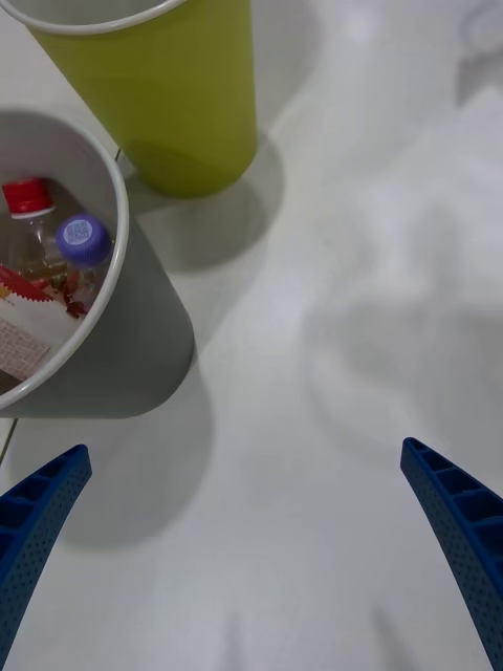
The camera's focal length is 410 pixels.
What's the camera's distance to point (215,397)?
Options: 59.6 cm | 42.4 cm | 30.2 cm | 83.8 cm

42.4 cm

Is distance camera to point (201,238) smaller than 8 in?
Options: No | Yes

No

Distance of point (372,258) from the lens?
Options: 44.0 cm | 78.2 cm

44.0 cm

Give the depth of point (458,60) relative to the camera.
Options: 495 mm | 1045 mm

495 mm

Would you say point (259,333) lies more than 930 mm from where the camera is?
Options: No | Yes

No

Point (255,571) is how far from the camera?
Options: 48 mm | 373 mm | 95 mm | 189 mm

373 mm

